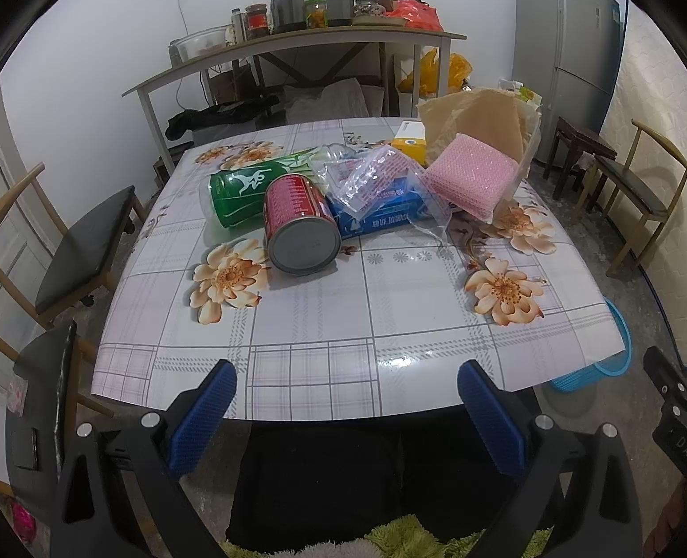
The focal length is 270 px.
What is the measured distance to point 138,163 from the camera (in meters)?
1.176

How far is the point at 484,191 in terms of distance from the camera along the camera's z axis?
0.232 metres

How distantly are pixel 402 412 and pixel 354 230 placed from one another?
7.13 inches

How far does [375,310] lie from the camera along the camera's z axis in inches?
8.91

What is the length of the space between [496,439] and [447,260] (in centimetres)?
21.3

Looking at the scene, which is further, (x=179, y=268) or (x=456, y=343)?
(x=179, y=268)

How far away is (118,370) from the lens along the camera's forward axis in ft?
0.632

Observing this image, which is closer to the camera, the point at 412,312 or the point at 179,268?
the point at 412,312

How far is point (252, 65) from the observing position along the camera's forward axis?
1401 millimetres

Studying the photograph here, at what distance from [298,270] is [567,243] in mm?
340

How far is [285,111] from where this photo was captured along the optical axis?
3.549ft

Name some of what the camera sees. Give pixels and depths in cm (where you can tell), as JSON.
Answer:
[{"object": "green can", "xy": [246, 190], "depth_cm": 27.7}, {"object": "red can", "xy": [299, 224], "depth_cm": 21.1}, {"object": "blue packet", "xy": [379, 214], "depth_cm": 27.3}, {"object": "clear plastic bag", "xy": [370, 177]}, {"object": "flowered table", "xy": [388, 345], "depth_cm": 20.5}]

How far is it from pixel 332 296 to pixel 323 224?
0.206 ft

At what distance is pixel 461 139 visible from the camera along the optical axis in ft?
0.875

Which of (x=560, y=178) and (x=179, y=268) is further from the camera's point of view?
(x=560, y=178)

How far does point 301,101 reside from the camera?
107.7 cm

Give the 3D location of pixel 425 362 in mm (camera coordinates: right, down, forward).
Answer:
(62, 63, 193)

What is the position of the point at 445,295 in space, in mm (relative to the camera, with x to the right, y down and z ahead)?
(91, 14, 232)
